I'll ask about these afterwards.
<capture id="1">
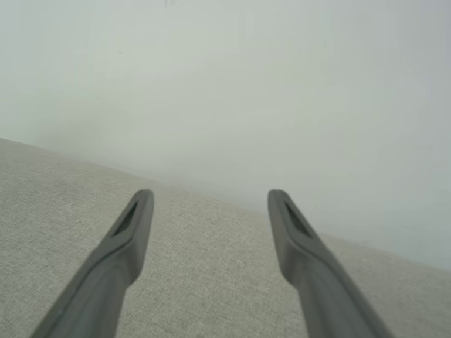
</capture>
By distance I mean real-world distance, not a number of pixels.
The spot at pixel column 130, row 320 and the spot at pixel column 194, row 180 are 40.2 cm apart.
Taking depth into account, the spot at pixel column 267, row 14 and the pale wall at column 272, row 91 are 11.3 cm apart.
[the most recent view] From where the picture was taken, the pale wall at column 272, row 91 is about 47.1 cm away.
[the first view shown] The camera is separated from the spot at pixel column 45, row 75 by 63.1 cm.
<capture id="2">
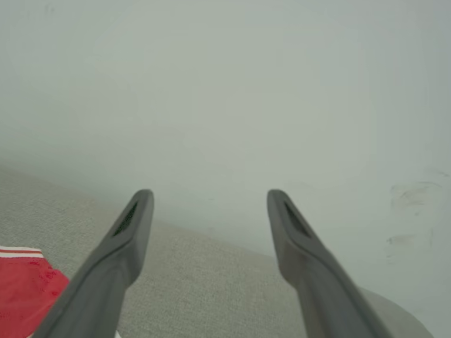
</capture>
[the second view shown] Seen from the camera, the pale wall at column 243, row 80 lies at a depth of 50.4 cm.
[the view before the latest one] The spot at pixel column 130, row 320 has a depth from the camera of 17.4 cm.
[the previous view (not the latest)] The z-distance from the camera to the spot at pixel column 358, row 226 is 48.5 cm.
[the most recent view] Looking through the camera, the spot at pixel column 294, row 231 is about 8.3 cm away.
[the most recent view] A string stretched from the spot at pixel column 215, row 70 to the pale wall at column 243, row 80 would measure 5.1 cm.
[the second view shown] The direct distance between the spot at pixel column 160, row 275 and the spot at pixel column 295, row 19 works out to 43.3 cm.
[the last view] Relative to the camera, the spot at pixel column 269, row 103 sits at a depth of 51.2 cm.
